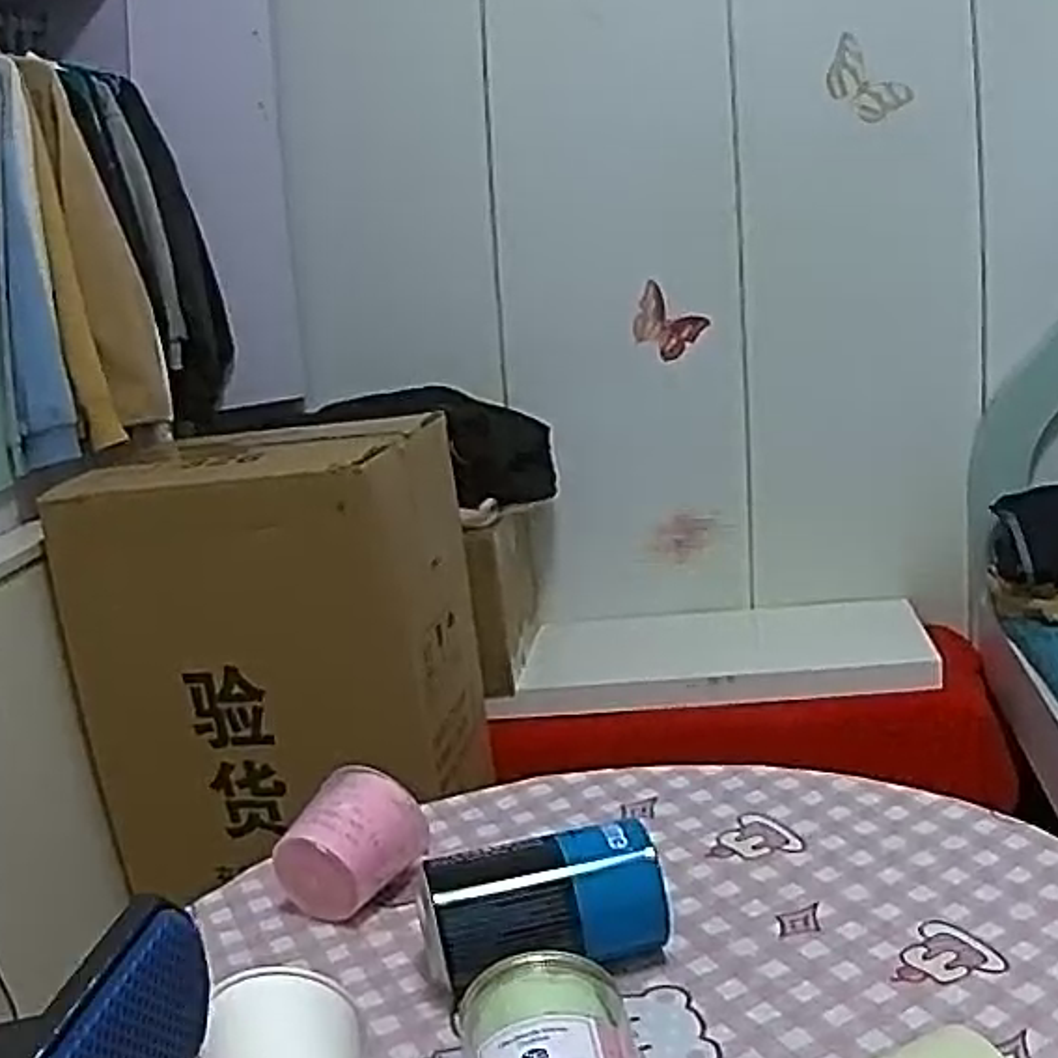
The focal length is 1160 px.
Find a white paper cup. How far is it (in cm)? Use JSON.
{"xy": [284, 1034], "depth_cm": 40.5}
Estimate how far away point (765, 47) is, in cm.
170.9
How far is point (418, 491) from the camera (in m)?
1.377
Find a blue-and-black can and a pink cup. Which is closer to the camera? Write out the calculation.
Blue-and-black can: at (584, 890), depth ~ 51.3 cm
Pink cup: at (357, 840), depth ~ 58.6 cm
Compare the depths: 51.3 < 58.6
Answer: blue-and-black can
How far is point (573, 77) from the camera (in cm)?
173.4
